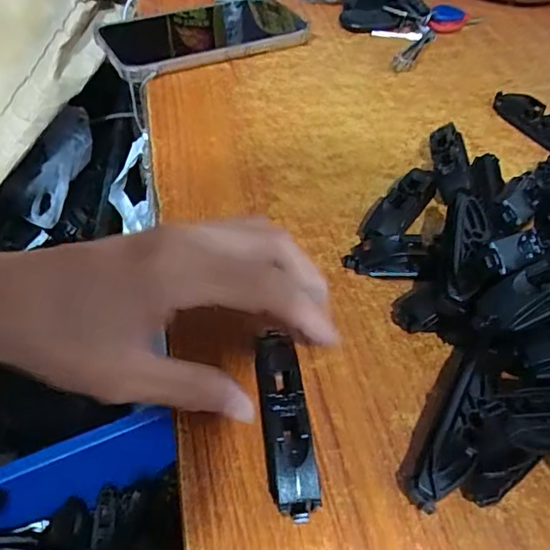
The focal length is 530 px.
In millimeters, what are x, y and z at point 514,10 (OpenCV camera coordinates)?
(247, -273, 526)

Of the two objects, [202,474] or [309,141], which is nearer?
[202,474]

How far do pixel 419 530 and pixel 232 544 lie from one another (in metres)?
0.069

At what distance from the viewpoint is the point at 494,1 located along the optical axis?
20.92 inches

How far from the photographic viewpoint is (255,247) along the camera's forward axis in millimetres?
207

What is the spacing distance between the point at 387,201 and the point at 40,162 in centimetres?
66.4

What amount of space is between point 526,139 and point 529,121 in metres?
0.013

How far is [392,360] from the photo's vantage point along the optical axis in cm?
25.0

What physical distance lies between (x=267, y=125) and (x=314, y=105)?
0.139ft

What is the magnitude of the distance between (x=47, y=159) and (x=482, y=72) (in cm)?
62.5

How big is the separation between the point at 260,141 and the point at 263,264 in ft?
0.581

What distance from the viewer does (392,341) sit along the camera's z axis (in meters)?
0.258

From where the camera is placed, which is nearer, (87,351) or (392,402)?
(87,351)

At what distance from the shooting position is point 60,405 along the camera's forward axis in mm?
691

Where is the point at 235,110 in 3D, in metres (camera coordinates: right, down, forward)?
(-0.029, -0.119, 0.378)

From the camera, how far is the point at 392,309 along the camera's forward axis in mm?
270

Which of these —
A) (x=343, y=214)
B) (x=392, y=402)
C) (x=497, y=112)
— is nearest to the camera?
(x=392, y=402)

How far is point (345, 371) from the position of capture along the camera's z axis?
0.806 ft

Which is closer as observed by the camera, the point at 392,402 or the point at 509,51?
the point at 392,402

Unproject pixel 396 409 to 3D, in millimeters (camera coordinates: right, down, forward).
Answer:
(53, 58, 234)

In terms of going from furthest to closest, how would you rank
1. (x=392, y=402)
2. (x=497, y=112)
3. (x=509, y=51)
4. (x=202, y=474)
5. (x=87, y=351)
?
(x=509, y=51) > (x=497, y=112) > (x=392, y=402) > (x=202, y=474) > (x=87, y=351)

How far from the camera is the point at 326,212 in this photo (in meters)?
0.314

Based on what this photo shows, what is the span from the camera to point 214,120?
370mm
